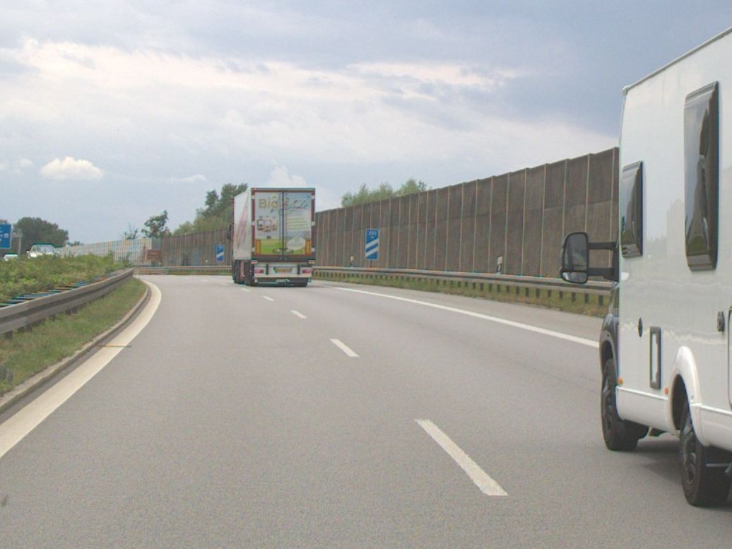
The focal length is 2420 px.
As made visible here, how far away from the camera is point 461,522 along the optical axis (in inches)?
516

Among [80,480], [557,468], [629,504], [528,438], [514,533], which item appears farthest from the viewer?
[528,438]

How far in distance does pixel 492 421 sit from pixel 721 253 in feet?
22.4

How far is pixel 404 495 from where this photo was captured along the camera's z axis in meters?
14.5

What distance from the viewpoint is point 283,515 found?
1333 centimetres

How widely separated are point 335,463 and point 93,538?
4344 millimetres

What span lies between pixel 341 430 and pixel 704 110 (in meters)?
5.93

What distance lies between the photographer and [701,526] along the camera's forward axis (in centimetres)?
1305

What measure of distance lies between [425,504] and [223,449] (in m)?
3.75

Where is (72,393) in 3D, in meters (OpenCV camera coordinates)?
(-2.90, 1.16, 23.87)

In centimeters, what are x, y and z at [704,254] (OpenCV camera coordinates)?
(197, -12, 1415)

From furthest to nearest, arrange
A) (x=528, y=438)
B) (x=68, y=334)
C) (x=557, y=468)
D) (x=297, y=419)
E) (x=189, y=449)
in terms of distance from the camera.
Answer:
(x=68, y=334) > (x=297, y=419) > (x=528, y=438) > (x=189, y=449) > (x=557, y=468)

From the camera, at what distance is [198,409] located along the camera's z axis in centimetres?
2162

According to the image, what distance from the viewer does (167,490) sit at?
1465cm

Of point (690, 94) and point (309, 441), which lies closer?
point (690, 94)

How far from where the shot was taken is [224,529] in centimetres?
1269

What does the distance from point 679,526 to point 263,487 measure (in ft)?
9.76

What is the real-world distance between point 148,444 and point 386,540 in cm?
583

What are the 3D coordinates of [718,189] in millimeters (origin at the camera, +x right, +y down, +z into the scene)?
(1941, -466, 13401)

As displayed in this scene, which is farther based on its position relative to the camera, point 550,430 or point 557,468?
point 550,430

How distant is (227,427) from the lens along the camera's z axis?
19.6 metres

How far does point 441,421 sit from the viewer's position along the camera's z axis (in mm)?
20088
